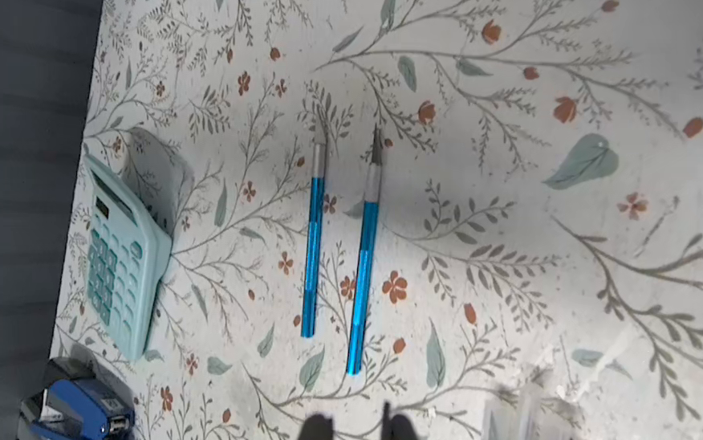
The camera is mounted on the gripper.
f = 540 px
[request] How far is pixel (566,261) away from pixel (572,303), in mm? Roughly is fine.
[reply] 17 mm
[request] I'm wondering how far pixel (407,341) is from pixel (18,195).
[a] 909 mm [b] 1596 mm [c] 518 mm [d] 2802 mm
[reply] [c] 518 mm
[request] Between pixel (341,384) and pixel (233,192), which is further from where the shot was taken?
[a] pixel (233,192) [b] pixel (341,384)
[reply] [a] pixel (233,192)
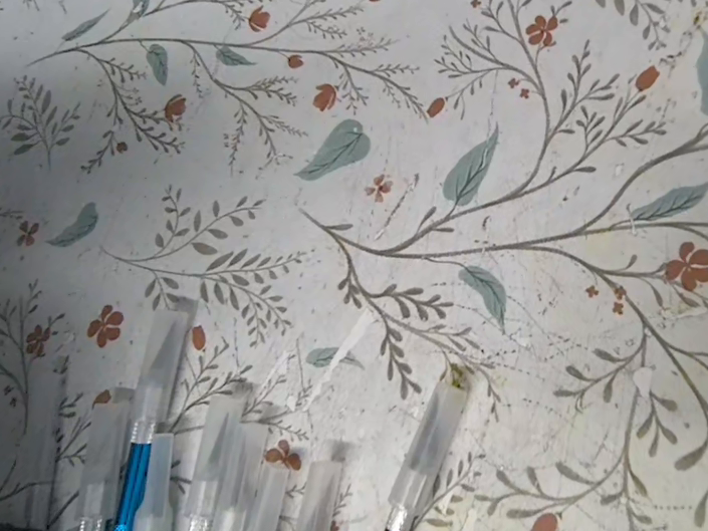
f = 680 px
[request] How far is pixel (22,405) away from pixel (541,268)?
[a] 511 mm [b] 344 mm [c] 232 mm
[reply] [c] 232 mm
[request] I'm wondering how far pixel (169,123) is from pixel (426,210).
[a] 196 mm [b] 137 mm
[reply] [b] 137 mm
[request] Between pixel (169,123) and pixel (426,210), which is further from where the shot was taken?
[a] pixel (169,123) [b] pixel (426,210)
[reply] [a] pixel (169,123)
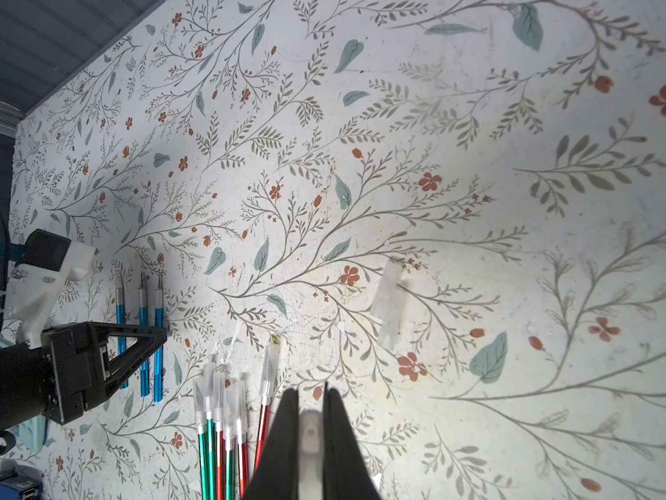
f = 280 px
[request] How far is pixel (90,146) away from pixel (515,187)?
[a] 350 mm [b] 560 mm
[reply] [b] 560 mm
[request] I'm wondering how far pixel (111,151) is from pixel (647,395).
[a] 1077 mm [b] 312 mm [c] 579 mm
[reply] [c] 579 mm
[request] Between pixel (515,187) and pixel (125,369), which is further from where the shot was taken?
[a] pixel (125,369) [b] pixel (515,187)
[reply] [a] pixel (125,369)
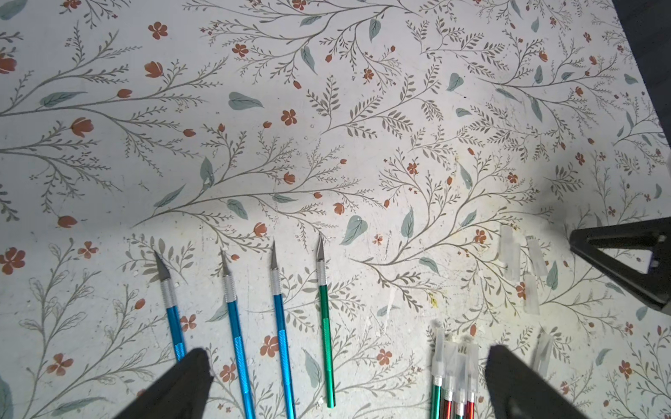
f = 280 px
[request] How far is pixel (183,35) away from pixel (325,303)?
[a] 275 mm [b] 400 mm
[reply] [a] 275 mm
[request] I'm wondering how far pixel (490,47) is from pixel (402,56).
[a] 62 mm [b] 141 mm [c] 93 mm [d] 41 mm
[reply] [b] 141 mm
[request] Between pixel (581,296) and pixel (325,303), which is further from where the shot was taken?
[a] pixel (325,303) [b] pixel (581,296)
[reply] [b] pixel (581,296)
